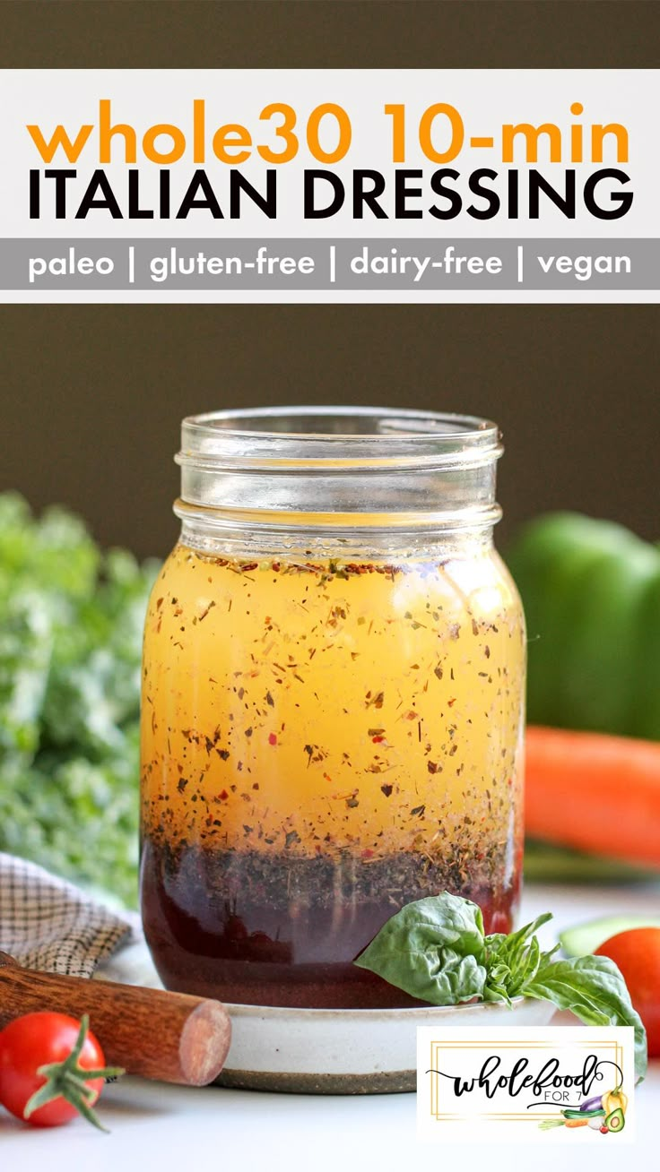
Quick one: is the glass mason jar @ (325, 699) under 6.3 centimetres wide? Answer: no
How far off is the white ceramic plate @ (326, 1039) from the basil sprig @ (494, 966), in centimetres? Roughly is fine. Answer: 4 centimetres
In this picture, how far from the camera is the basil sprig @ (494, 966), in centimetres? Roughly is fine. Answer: 49 centimetres
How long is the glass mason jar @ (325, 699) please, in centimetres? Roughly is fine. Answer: 13 centimetres
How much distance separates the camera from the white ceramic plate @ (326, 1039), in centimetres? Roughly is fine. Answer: 48 centimetres
